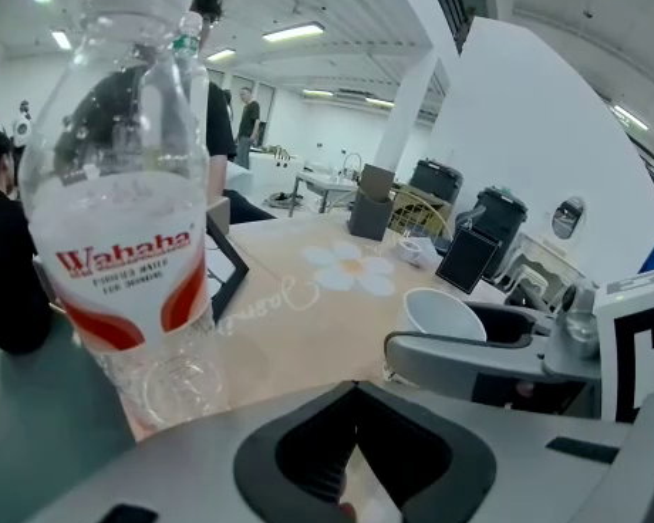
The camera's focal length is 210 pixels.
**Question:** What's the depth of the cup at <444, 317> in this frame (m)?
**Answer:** about 0.170 meters

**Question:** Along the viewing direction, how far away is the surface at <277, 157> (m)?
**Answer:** about 3.960 meters

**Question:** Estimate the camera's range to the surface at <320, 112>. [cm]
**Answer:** about 476.3 centimeters

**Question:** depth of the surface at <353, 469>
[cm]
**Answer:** about 11.1 centimeters

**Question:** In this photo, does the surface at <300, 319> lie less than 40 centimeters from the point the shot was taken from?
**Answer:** yes

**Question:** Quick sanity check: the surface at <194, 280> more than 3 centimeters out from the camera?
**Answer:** yes

